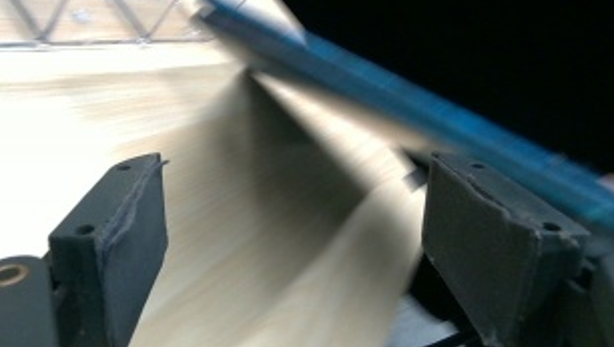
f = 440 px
Q1. The point at (610,61) from the point at (340,137), distance?
1: 0.860m
2: 0.463m
3: 1.595m
A1. 2

Q2. Estimate the depth separation of the point at (273,93) relative to the point at (29,215).
1: 0.115m
2: 0.228m
A2. 2

Q3. If you stretched a string from the point at (572,261) straight to the point at (29,215), how long would it be?
1: 0.069m
2: 0.113m
3: 0.302m
4: 0.185m
A3. 4

Q4. How much distance separates the camera from the point at (340,137)?
1: 0.102m
2: 0.214m
3: 0.049m
4: 0.449m
A4. 4

Q5. From this vantage point, how far off is the point at (161,227)?
1: 0.094m
2: 0.323m
3: 0.214m
4: 0.142m
A5. 1

Q6. The point at (161,227) from the point at (273,93), distance?
1: 0.620m
2: 0.161m
3: 0.316m
A6. 3

Q7. Work out whether the point at (97,231) or the point at (610,61) is the more distant one.
1: the point at (97,231)
2: the point at (610,61)
A7. 2

Q8. Quick one: depth of the point at (572,261)?
1: 0.036m
2: 0.070m
A8. 2

